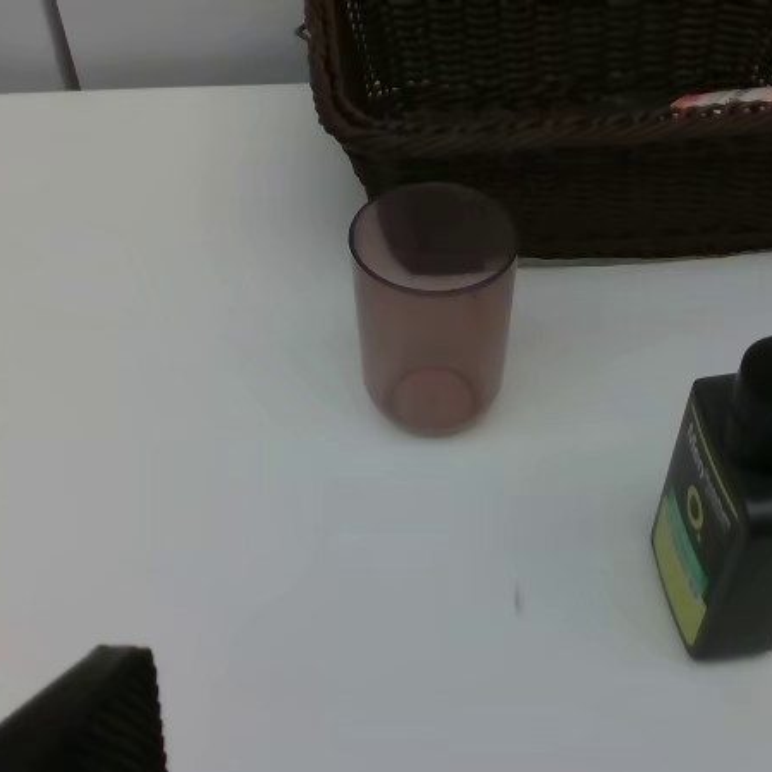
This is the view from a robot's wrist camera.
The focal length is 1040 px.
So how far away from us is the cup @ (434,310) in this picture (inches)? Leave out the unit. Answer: 15.9
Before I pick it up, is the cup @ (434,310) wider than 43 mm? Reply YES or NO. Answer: YES
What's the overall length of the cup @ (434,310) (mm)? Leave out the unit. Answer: 109
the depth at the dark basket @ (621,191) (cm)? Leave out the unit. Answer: 50.2
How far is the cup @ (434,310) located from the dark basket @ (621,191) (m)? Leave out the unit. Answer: 0.147
